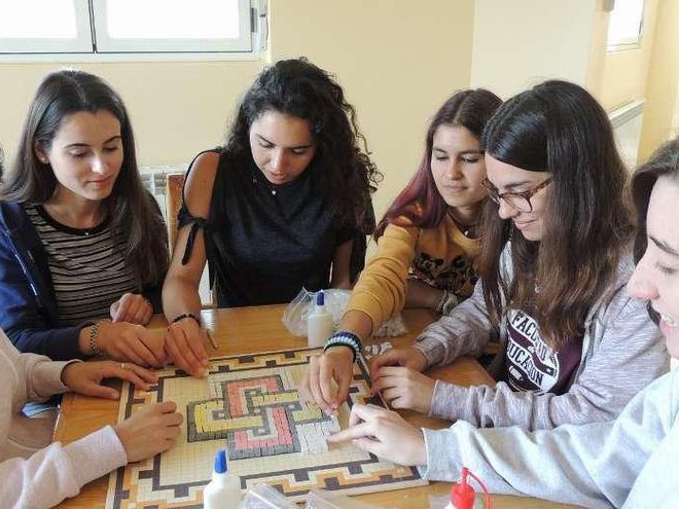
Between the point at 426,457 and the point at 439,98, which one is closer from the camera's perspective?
the point at 426,457

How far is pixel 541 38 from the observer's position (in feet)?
9.60

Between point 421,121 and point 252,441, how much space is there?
232 centimetres

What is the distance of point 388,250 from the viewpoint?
5.06ft

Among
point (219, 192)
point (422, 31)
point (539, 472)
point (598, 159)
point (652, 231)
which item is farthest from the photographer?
point (422, 31)

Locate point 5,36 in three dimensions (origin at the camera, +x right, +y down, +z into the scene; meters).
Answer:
(-1.27, -0.83, 2.54)

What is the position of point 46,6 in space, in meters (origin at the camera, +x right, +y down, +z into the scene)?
(-1.13, -0.95, 2.57)

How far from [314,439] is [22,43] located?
221cm

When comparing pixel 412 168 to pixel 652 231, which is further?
pixel 412 168

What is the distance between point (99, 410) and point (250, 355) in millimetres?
306

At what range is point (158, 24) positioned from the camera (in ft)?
8.93

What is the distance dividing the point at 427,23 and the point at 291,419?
232 centimetres

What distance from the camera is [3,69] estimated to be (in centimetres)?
250

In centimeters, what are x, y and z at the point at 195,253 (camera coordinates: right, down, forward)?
(-36, 0, 168)

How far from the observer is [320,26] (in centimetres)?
279

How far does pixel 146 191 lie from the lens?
5.70 ft

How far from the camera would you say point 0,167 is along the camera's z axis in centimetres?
106

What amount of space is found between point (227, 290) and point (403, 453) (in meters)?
0.98

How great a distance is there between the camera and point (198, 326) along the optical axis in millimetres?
1369

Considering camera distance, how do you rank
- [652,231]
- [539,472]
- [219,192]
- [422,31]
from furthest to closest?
[422,31] → [219,192] → [539,472] → [652,231]

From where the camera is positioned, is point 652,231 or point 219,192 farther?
point 219,192

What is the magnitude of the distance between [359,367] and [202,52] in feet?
6.38

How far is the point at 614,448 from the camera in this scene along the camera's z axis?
3.06 ft
